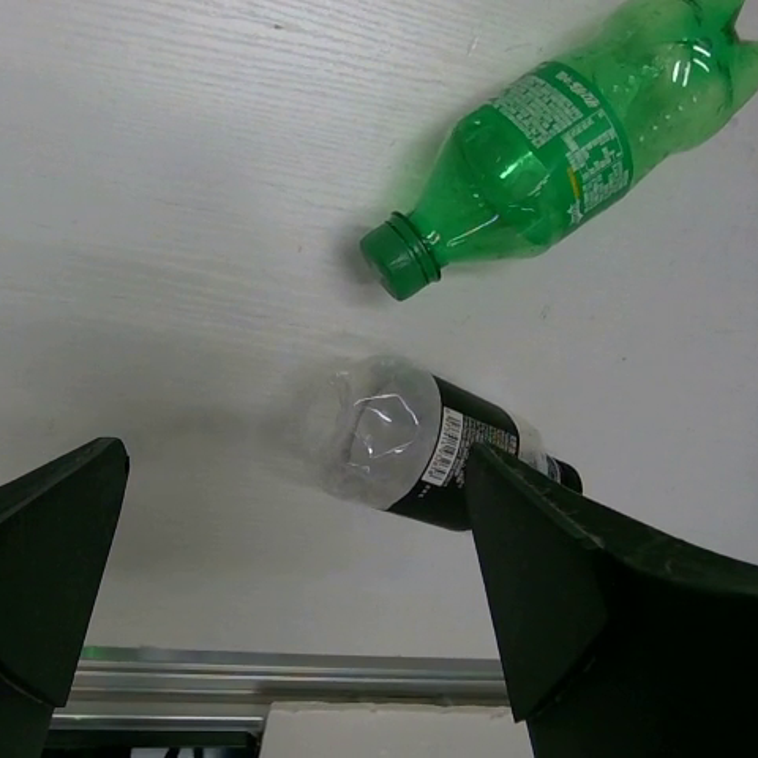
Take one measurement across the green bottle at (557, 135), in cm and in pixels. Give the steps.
Actual size ≈ 5.6 cm
Edges: (519, 79), (606, 207)
Size in pixels = √((606 - 519)² + (207 - 79)²) = 155 px
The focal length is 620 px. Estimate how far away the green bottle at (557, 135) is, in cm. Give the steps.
Depth = focal length · actual size / size in pixels = 620 · 5.6 / 155 = 22.4 cm
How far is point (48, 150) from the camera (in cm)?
23.8
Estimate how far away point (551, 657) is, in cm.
9.5
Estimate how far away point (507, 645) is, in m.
0.118
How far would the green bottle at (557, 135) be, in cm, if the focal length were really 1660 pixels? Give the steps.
Depth = focal length · actual size / size in pixels = 1660 · 5.6 / 155 = 60.0 cm
